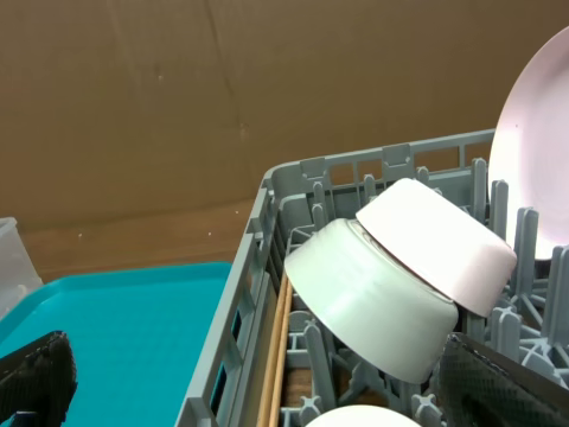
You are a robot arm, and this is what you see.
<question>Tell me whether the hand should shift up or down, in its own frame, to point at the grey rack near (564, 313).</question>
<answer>Down</answer>
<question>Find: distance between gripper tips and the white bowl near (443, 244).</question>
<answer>Approx. 19.0 centimetres</answer>
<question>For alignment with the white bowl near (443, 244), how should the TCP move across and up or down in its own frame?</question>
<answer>11.8 centimetres right, then 4.8 centimetres down</answer>
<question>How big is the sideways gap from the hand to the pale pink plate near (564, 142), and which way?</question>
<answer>25.1 centimetres right</answer>
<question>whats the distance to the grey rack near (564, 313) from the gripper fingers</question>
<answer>Approx. 25.6 centimetres</answer>
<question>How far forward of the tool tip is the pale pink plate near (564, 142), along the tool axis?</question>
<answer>Approx. 23.6 centimetres</answer>
